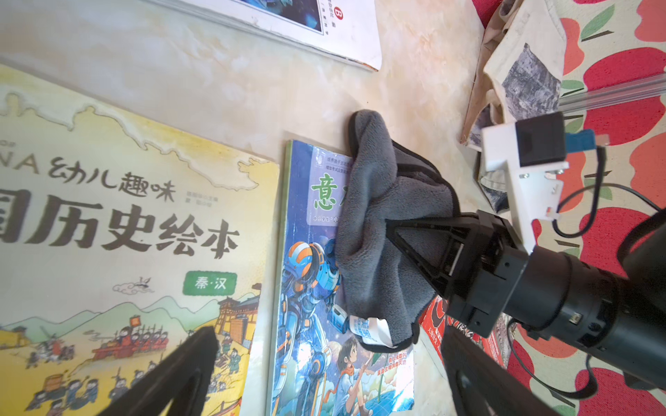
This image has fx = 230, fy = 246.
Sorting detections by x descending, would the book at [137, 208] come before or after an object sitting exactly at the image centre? After.
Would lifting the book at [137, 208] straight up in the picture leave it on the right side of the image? No.
